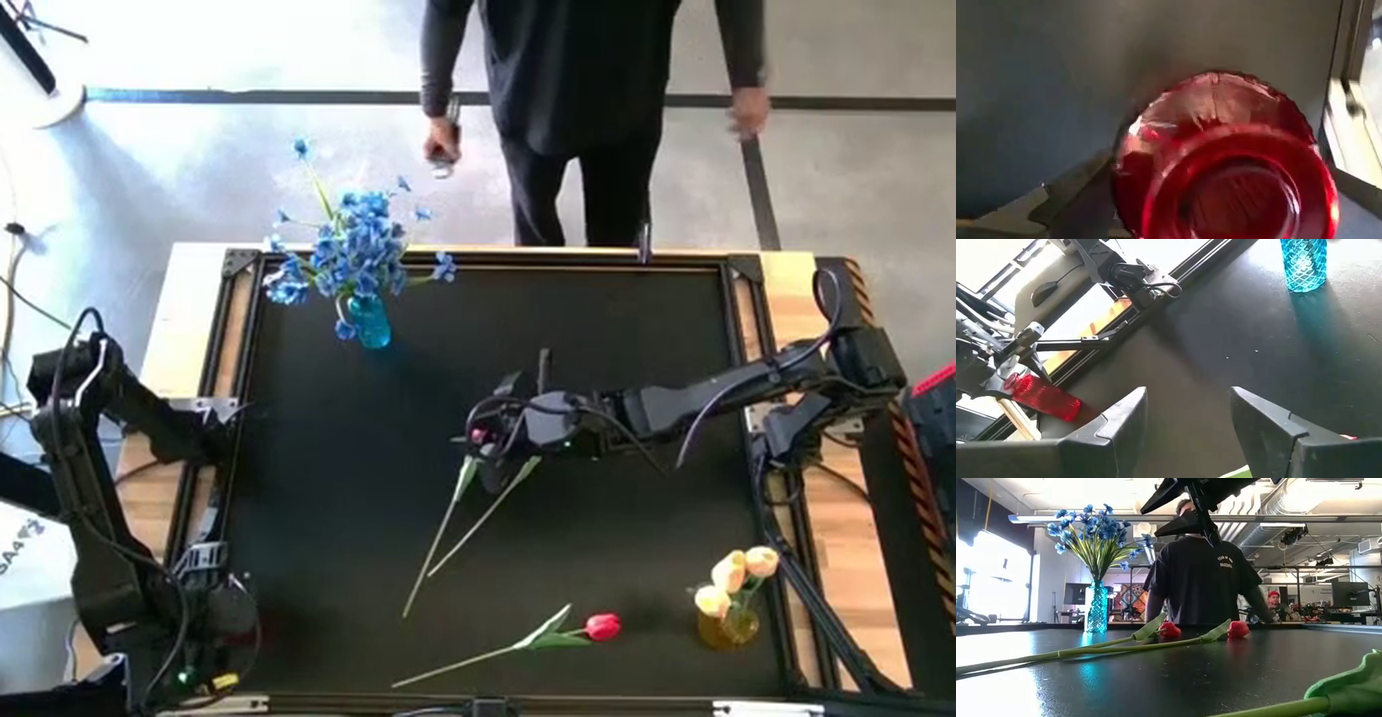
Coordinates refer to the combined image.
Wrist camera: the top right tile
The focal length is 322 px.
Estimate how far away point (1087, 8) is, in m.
0.172
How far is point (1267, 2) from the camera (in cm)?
18.0
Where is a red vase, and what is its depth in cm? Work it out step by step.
Position in the image: (1226, 185)
Edges: (1113, 176), (1330, 176)
Apparent size = 1330 − 1113 = 217 px
Real size ≈ 5.2 cm
Distance from the camera = focal length × real size / apparent size = 322 × 5.2 / 217 = 7.7 cm
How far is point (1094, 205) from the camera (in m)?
0.079
